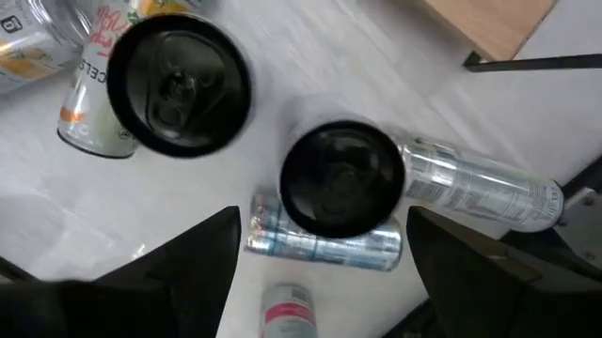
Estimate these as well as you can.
**Does the gripper lie to the left of the silver can at column 458, row 181? Format: JSON**
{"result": true}

**Going from the black-topped can at column 179, row 80 to the silver can at column 458, row 181, what are the camera-frame left/right, up/down and forward/back distances? (Unit: centimetres) Use signs: + is right and down and forward. Format: JSON**
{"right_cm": 17.1, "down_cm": 4.3, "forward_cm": 12.8}

